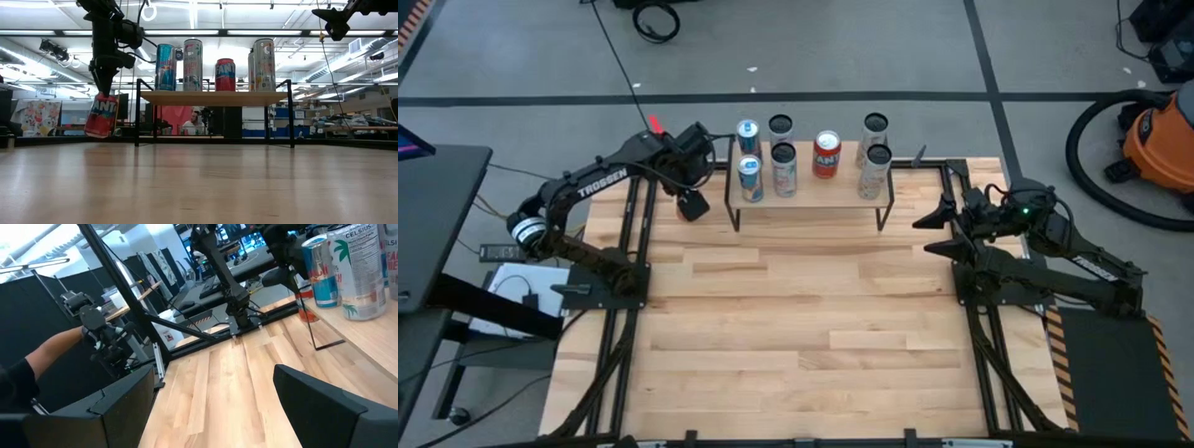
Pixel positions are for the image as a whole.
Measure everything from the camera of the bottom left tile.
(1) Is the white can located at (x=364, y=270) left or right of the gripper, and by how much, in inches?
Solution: Best guess: 9.0 in right.
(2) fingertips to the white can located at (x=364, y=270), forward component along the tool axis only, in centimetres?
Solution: 20.5 cm along the approach axis.
